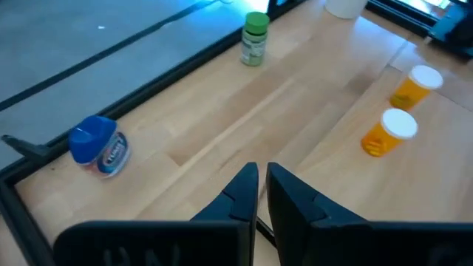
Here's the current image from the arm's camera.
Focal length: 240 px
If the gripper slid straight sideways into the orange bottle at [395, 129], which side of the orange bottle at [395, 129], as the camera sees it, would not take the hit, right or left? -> right
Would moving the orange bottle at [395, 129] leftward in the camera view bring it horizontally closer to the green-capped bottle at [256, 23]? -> yes
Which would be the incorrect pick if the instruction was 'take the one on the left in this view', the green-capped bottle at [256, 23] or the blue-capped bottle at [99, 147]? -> the green-capped bottle
